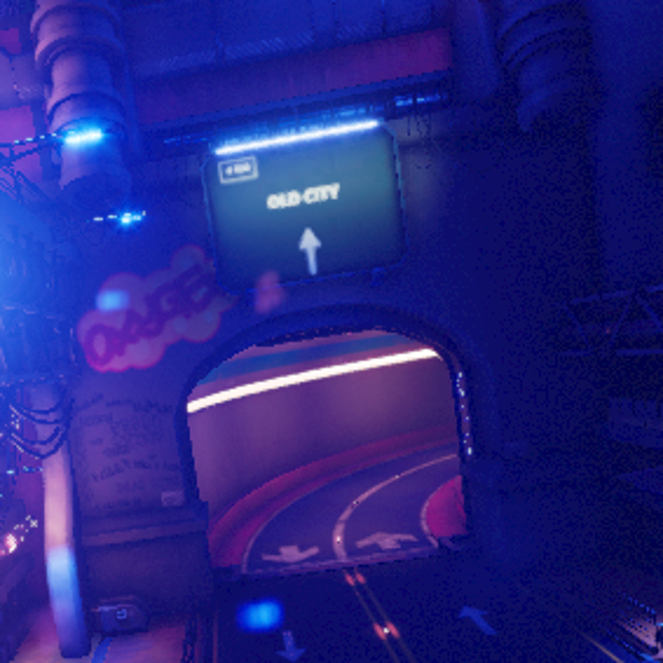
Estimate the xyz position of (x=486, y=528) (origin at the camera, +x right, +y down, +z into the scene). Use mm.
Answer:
(6532, 8848, 34225)

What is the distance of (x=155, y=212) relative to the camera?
1217 inches

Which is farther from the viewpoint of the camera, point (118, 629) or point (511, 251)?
point (511, 251)

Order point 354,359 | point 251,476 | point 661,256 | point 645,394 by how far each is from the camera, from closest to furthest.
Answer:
point 645,394, point 661,256, point 251,476, point 354,359

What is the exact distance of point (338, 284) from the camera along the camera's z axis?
31.9 m

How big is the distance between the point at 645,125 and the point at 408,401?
4142 centimetres

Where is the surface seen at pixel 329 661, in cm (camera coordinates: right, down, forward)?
(-11, 1121, 2459)

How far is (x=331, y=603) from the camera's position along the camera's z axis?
30.4 metres

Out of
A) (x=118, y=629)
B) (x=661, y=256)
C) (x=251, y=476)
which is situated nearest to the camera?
(x=118, y=629)

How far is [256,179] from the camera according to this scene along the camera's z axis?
30.9 m

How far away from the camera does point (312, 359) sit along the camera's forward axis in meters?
61.0

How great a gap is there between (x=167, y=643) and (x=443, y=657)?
10.1 metres

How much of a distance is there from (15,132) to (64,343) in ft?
32.9

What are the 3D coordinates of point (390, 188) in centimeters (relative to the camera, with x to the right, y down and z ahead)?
(195, -538, 3169)

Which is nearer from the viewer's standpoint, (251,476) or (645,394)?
(645,394)

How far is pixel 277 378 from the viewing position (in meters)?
58.0

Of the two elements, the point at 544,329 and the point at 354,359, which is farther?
the point at 354,359

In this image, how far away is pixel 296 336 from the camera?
3720 cm

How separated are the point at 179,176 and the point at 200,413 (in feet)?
56.3

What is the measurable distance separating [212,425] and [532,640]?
2552 cm

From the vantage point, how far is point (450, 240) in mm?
32634

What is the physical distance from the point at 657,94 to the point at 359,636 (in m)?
22.0

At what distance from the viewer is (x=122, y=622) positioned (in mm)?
27886
